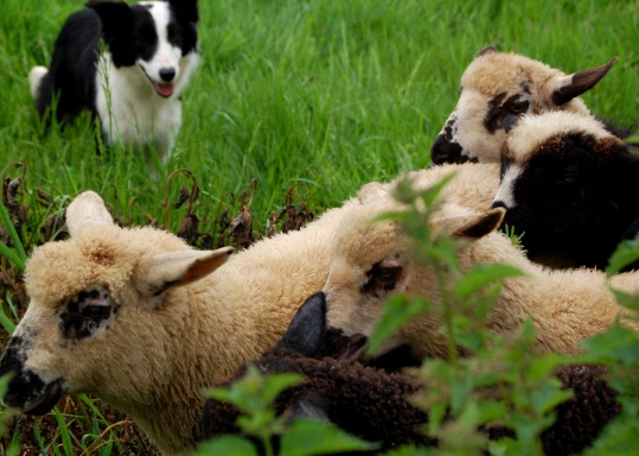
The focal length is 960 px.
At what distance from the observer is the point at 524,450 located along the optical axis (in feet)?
6.22

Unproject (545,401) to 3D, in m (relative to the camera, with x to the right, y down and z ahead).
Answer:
(0.44, 0.34, 1.89)

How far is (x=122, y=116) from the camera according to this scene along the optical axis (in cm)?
673

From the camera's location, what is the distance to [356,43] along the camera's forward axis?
717cm

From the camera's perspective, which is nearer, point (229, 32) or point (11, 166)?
point (11, 166)

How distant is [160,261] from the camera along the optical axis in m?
2.98

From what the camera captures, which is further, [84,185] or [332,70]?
[332,70]

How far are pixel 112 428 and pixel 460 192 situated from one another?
1649 mm

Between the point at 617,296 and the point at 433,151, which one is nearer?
the point at 617,296

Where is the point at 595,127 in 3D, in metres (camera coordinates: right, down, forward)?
(1.15, -0.42, 4.01)

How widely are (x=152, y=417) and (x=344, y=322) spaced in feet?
2.40

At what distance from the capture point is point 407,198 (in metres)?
1.86

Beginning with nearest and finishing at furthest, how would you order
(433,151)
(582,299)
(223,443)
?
(223,443)
(582,299)
(433,151)

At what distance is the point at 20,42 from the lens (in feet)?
24.2

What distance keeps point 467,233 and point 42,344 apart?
1.38 meters

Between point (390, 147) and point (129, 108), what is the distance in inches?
88.6

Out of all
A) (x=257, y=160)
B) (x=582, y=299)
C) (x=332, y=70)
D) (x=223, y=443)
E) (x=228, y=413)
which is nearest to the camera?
(x=223, y=443)

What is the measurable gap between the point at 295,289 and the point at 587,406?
3.94 feet

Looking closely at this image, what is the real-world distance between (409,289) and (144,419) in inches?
39.5

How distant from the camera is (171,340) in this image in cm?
310

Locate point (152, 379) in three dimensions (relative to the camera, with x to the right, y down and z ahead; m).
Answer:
(-0.54, 0.49, 3.10)

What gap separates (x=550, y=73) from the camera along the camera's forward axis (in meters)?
4.65

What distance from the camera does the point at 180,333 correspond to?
3120mm
